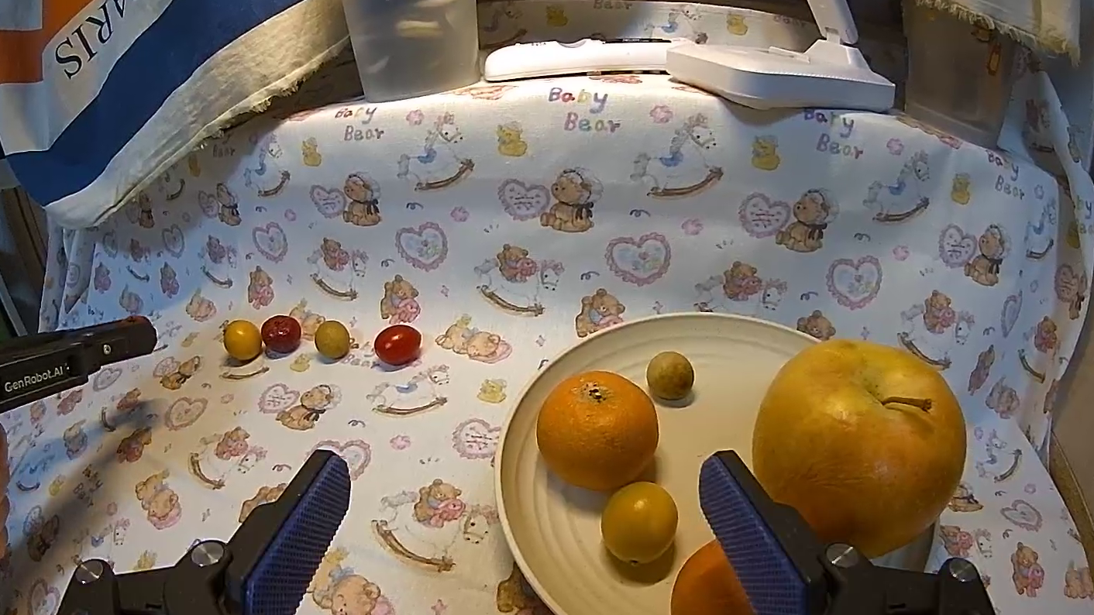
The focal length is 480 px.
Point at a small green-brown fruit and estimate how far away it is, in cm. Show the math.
Location: (670, 376)
Opposite edges: (670, 351), (670, 401)
Size in pixels = 401 - 351 = 50 px
True size: about 2.5 cm
Depth = focal length * true size / size in pixels = 480 * 2.5 / 50 = 24.0 cm
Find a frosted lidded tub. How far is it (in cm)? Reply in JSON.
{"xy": [411, 8], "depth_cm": 22.1}
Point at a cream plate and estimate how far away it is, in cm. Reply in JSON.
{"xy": [586, 598], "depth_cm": 14.7}
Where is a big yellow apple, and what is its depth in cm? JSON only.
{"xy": [858, 447], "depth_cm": 11.3}
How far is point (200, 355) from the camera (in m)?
0.300
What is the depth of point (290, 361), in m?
0.289
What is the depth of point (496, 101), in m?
0.230
